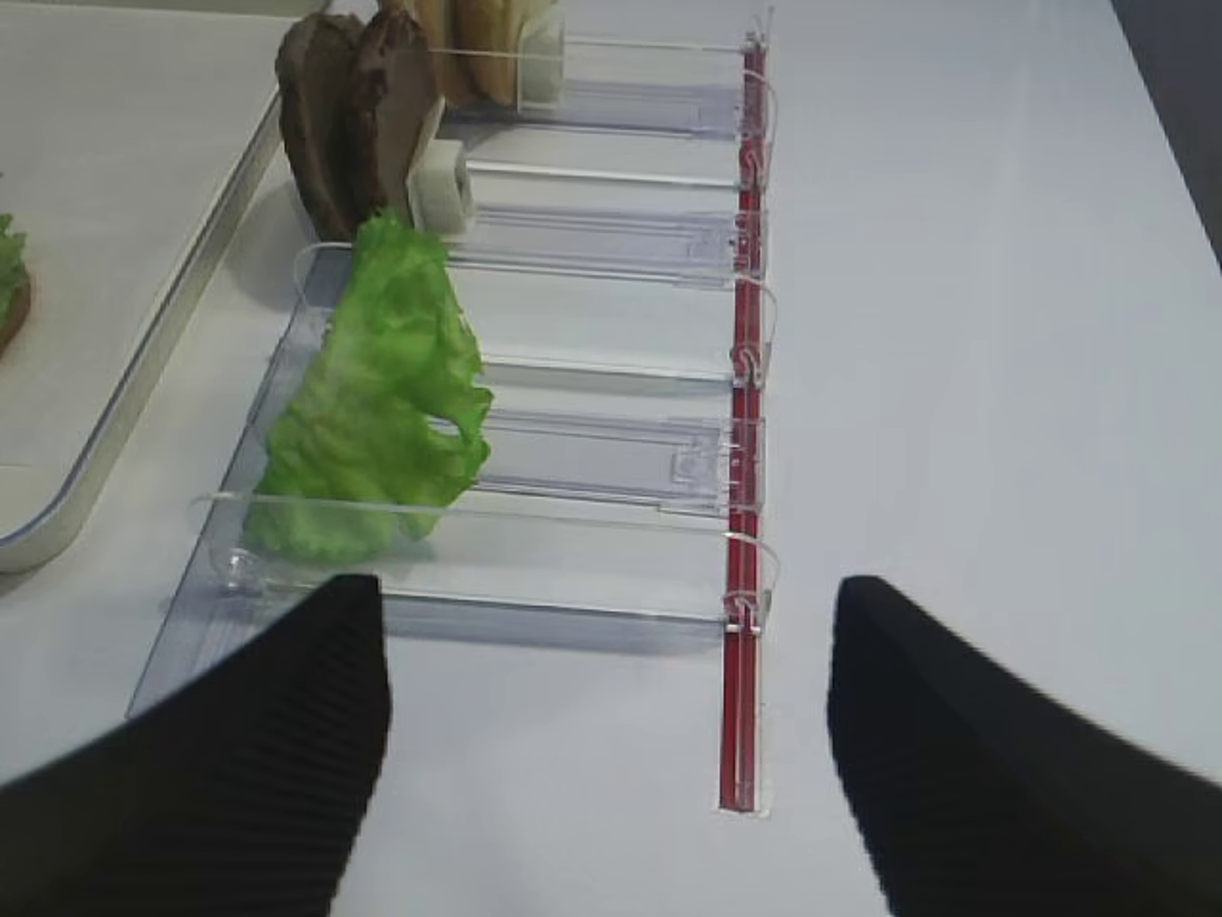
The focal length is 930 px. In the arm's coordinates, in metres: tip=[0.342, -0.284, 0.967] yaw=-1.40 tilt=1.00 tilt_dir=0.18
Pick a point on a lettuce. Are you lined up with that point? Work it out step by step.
Lettuce: pixel (396, 367)
Going straight down, the gripper lands at: (621, 873)
Gap right in the image ≈ -0.066 m
Gap up in the image ≈ 0.127 m
Image right, in the arm's axes = (cos(yaw), sin(yaw)) = (cos(-1.40), sin(-1.40)) = (0.170, -0.985)
Image up, in the arm's axes = (-sin(yaw), cos(yaw)) = (0.985, 0.170)
Move = gap right × image right + gap up × image up = -0.066 × (0.170, -0.985) + 0.127 × (0.985, 0.170) = (0.114, 0.087) m
Goal = tip + move = (0.342, -0.284) + (0.114, 0.087) = (0.456, -0.197) m
Distance to move = √(0.114² + 0.087²) = 0.143 m
Lined up (within 0.02 m)? 0.143 ≥ 0.02, so no
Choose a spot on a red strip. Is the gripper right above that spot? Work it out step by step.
Red strip: pixel (739, 658)
Going straight down, the gripper lands at: (621, 873)
Gap right in the image ≈ 0.038 m
Gap up in the image ≈ 0.063 m
Image right, in the arm's axes = (cos(yaw), sin(yaw)) = (cos(-1.40), sin(-1.40)) = (0.170, -0.985)
Image up, in the arm's axes = (-sin(yaw), cos(yaw)) = (0.985, 0.170)
Move = gap right × image right + gap up × image up = 0.038 × (0.170, -0.985) + 0.063 × (0.985, 0.170) = (0.069, -0.027) m
Goal = tip + move = (0.342, -0.284) + (0.069, -0.027) = (0.411, -0.311) m
Distance to move = √(0.069² + (-0.027)²) = 0.074 m
Lined up (within 0.02 m)? 0.074 ≥ 0.02, so no
